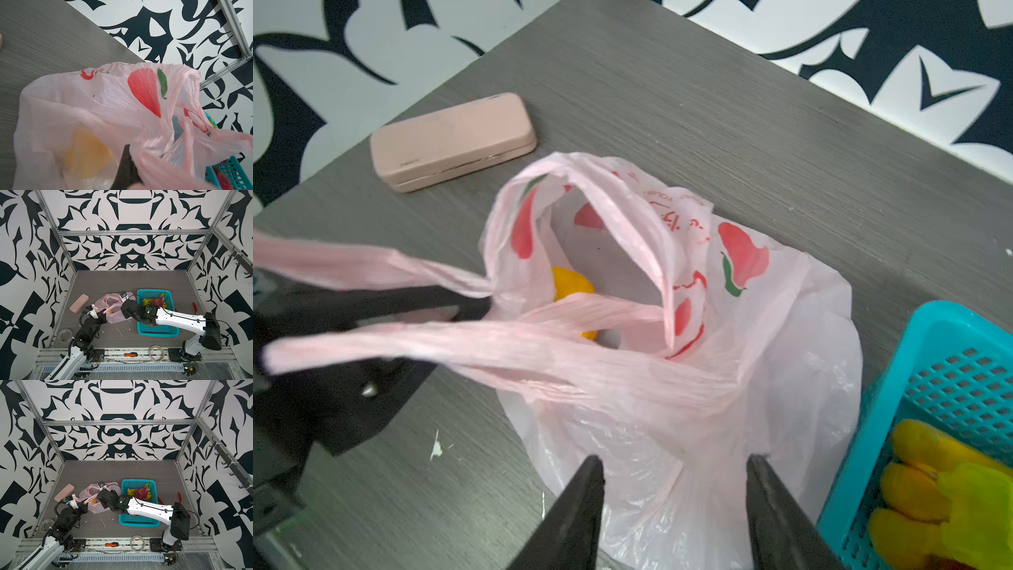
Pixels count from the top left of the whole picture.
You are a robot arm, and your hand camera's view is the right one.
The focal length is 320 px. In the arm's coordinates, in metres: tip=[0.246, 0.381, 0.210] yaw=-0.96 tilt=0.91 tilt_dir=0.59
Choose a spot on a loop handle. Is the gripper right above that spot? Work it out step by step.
Loop handle: pixel (364, 261)
Going straight down, the gripper lands at: (667, 456)
Error right in the picture ≈ -0.145 m
Error up in the picture ≈ 0.081 m
Picture right, in the arm's axes = (cos(yaw), sin(yaw)) = (cos(-0.96), sin(-0.96)) = (0.574, -0.819)
Picture up, in the arm's axes = (-sin(yaw), cos(yaw)) = (0.819, 0.574)
Move = error right × picture right + error up × picture up = -0.145 × (0.574, -0.819) + 0.081 × (0.819, 0.574) = (-0.017, 0.165) m
Goal = tip + move = (0.246, 0.381) + (-0.017, 0.165) = (0.229, 0.546) m
Distance to move = √((-0.017)² + 0.165²) = 0.166 m
Lined up (within 0.02 m)? 0.166 ≥ 0.02, so no
